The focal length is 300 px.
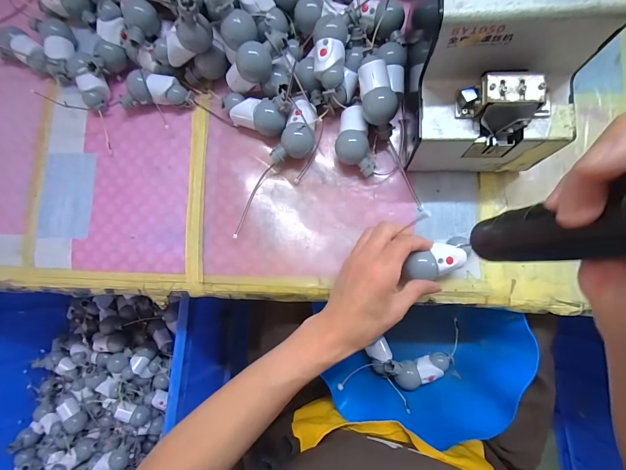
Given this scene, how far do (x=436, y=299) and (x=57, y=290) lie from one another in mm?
456

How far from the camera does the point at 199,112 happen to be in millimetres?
373

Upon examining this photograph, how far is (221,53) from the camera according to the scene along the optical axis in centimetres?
35.5

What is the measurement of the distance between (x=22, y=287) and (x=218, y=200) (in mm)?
274

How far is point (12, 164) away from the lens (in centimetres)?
41.2

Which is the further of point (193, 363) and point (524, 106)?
point (193, 363)

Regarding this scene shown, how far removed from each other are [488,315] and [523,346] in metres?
0.049

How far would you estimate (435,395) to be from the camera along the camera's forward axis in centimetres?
38.9

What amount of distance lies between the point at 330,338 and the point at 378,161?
20.2 cm

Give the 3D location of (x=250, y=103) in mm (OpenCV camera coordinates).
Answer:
(-68, -143, 335)

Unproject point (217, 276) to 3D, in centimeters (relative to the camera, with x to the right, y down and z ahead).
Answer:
(-11.0, 4.9, 35.2)

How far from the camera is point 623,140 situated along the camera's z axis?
0.354ft

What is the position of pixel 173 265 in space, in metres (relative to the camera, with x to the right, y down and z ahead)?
(-0.164, 0.035, 0.356)

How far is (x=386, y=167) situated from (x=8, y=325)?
76.2cm

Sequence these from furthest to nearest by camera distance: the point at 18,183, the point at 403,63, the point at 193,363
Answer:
the point at 193,363, the point at 18,183, the point at 403,63

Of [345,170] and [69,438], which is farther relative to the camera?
[69,438]

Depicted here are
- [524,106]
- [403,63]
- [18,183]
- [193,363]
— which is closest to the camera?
[524,106]

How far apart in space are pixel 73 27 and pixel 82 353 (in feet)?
1.788

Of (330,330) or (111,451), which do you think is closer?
(330,330)

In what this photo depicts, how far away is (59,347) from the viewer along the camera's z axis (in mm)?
604

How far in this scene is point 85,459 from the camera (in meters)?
0.546

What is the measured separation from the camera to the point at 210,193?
356 millimetres

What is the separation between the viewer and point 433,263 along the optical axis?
302 millimetres
